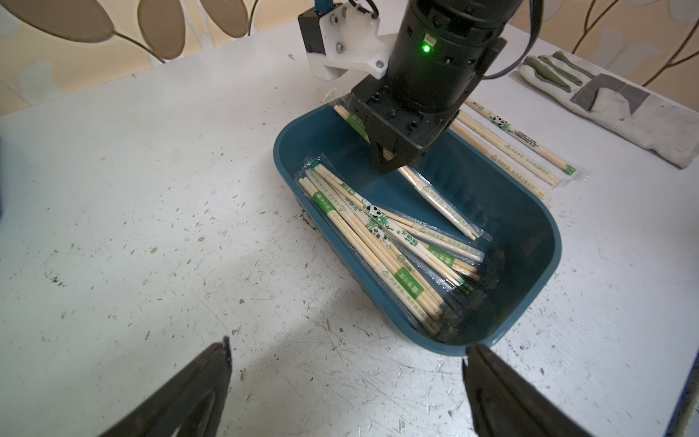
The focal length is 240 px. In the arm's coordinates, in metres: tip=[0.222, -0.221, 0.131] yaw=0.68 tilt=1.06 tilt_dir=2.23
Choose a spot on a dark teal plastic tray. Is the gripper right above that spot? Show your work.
Dark teal plastic tray: pixel (481, 190)
Going straight down, the gripper lands at: (343, 374)
Error right in the image ≈ 0.135 m
Error up in the image ≈ 0.145 m
Image right, in the arm's axes = (cos(yaw), sin(yaw)) = (cos(0.68), sin(0.68)) = (0.778, 0.629)
Image up, in the arm's axes = (-sin(yaw), cos(yaw)) = (-0.629, 0.778)
Move = error right · image right + error up · image up = 0.135 · (0.778, 0.629) + 0.145 · (-0.629, 0.778) = (0.014, 0.198) m
Target = tip + move = (0.222, -0.221) + (0.014, 0.198) = (0.236, -0.023) m
Distance to move = √(0.014² + 0.198²) = 0.198 m
Lined up (within 0.02 m)? 0.198 ≥ 0.02, so no
